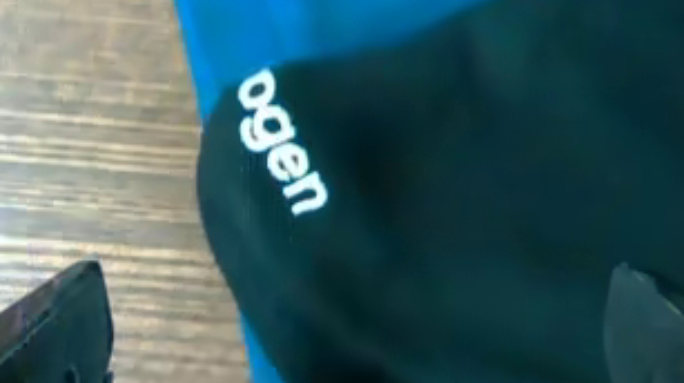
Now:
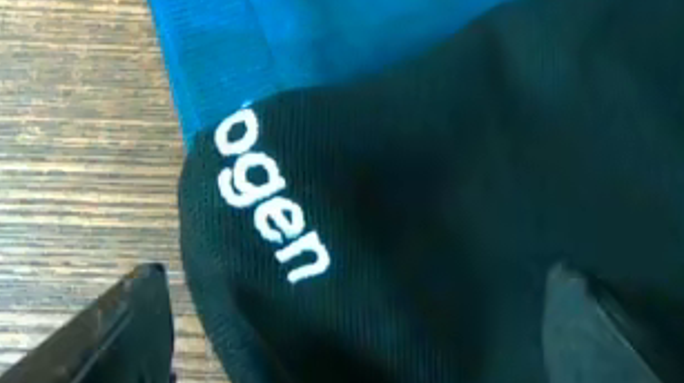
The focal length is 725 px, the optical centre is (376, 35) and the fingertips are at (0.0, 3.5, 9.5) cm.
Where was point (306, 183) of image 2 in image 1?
[310, 135]
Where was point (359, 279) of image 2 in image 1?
[349, 213]
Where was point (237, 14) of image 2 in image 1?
out of view
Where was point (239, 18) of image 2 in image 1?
[251, 2]
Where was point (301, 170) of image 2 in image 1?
[307, 124]
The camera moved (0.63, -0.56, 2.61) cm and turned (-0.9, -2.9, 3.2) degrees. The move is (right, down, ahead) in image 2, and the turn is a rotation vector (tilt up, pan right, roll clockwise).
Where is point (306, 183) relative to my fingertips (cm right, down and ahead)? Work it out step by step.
Same point in image 1: (310, 135)
Lens distortion: small
Corrected for the turn = (310, 135) rotated by (0.9, 2.9, -3.2) degrees = (352, 126)
Shift in y = 126 − 183 = -57 px
Pixels from centre = 126 − 35 = 91 px
Depth = (focal length × move down − pixels from centre × move ahead) ÷ shift = (725 × (-0.56) − 91 × 2.61) ÷ (-57) = (-406 − 237.51) ÷ (-57) = -643.51 ÷ (-57) = 11.3 cm
Right of the camera = (x − centre x) × depth ÷ focal length = (306 − 376) × 11.3 ÷ 725 = -1.1 cm
Down from the camera = (y − centre y) × depth ÷ focal length = (183 − 35) × 11.3 ÷ 725 = 2.3 cm
Offset = (right, down, depth) − fingertips = (-1.1, 2.3, 11.3) − (0.0, 3.5, 9.5) = (-1.1, -1.2, 1.8) cm
Is that point where the fingertips would close? no
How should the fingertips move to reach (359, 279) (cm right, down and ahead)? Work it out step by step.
Same point in image 1: (349, 213)
Lens distortion: small
Corrected for the turn = (349, 213) rotated by (0.9, 2.9, -3.2) degrees = (395, 201)
Shift in y = 201 − 279 = -78 px
Pixels from centre = 201 − 35 = 166 px
Depth = (focal length × move down − pixels from centre × move ahead) ÷ shift = (725 × (-0.56) − 166 × 2.61) ÷ (-78) = (-406 − 433.26) ÷ (-78) = -839.26 ÷ (-78) = 10.8 cm
Right of the camera = (x − centre x) × depth ÷ focal length = (359 − 376) × 10.8 ÷ 725 = -0.3 cm
Down from the camera = (y − centre y) × depth ÷ focal length = (279 − 35) × 10.8 ÷ 725 = 3.6 cm
Offset = (right, down, depth) − fingertips = (-0.3, 3.6, 10.8) − (0.0, 3.5, 9.5) = (-0.3, 0.1, 1.3) cm
Is that point where the fingertips would close? maybe
